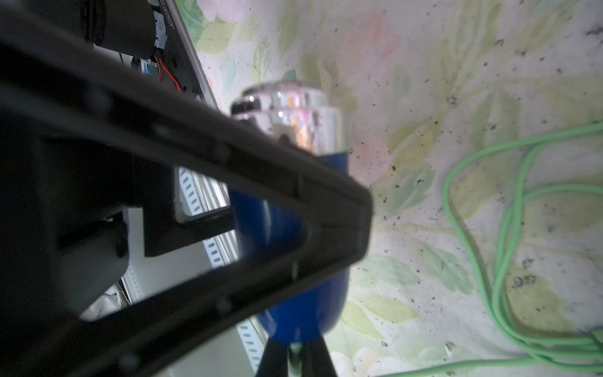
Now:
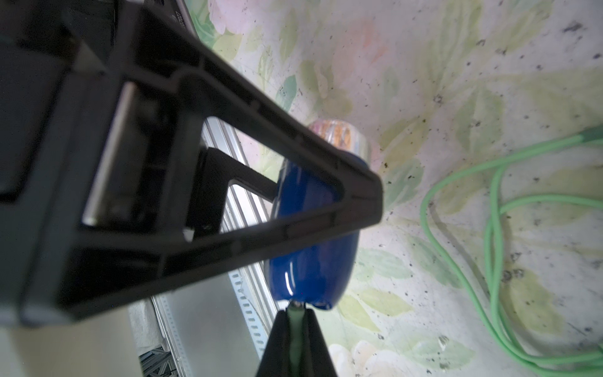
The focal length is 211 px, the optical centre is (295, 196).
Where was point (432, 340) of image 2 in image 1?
[439, 346]
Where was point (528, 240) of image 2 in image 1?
[541, 246]
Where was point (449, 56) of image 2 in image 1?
[465, 55]
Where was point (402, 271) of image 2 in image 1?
[408, 278]
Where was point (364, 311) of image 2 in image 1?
[367, 318]
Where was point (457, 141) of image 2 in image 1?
[471, 145]
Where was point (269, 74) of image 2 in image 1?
[266, 68]
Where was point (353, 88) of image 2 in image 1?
[360, 86]
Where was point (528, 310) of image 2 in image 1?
[538, 316]
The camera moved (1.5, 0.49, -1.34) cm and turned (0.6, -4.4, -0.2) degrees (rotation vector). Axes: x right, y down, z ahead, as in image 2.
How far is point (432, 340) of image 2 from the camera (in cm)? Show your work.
Match in image 1: (439, 346)
Lens distortion: small, but non-square pixels can throw off triangulation
Estimated depth: about 16.8 cm
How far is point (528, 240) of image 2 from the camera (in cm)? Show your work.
Match in image 1: (541, 246)
Lens distortion: small
Corrected for the turn = (541, 246) rotated by (-0.6, 4.4, 0.2) degrees = (584, 255)
Shift in x = 584 - 528 = 56 px
Pixels from centre = 584 - 295 = 289 px
Depth = (focal length * move right - pixels from centre * move ahead) / shift = (211 * 1.5 - 289 * (-1.34)) / 56 = (316.5 - (-387.26)) / 56 = 703.76 / 56 = 12.6 cm
